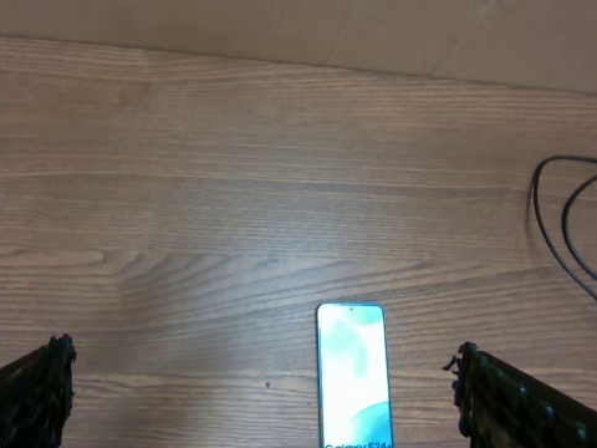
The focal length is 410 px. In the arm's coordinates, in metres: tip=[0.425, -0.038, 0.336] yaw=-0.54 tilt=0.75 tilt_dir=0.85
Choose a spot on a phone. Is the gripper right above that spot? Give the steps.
Phone: at (351, 324)
Going straight down, the gripper lands at: (212, 346)
Gap right in the picture ≈ 0.147 m
Gap up in the picture ≈ 0.025 m
Picture right, in the arm's axes = (cos(yaw), sin(yaw)) = (cos(-0.54), sin(-0.54)) = (0.858, -0.514)
Picture up, in the arm's axes = (-sin(yaw), cos(yaw)) = (0.514, 0.858)
Move = gap right × picture right + gap up × picture up = 0.147 × (0.858, -0.514) + 0.025 × (0.514, 0.858) = (0.139, -0.054) m
Goal = tip + move = (0.425, -0.038) + (0.139, -0.054) = (0.564, -0.092) m
Length of the move = √(0.139² + (-0.054)²) = 0.149 m
Lined up (within 0.02 m)? 0.149 ≥ 0.02, so no
